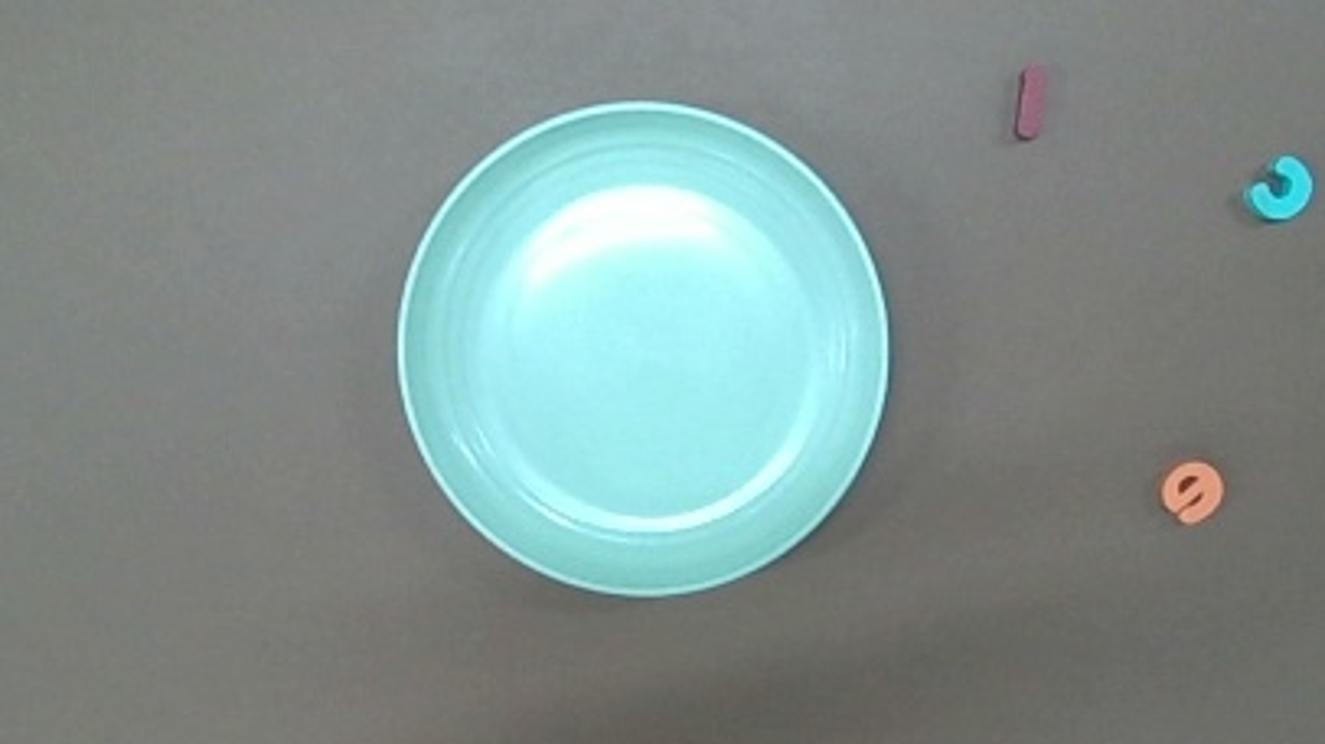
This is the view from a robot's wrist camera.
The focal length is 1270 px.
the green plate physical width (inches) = 8
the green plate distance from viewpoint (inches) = 21
